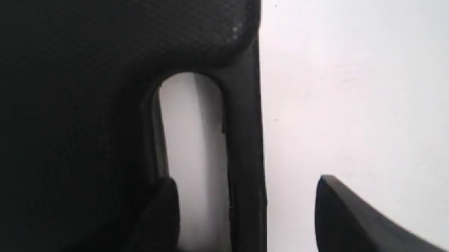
- claw tip to the handle bar located at (244, 106) distance: 41 mm
